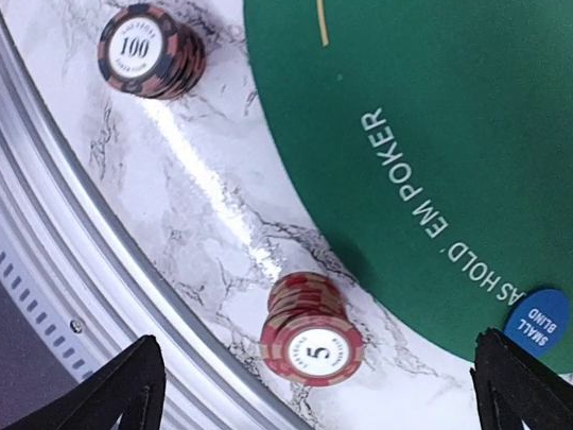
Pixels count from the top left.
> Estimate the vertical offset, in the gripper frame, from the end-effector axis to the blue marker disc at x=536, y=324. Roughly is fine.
3 inches down
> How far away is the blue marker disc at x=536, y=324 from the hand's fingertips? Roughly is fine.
approx. 6 inches
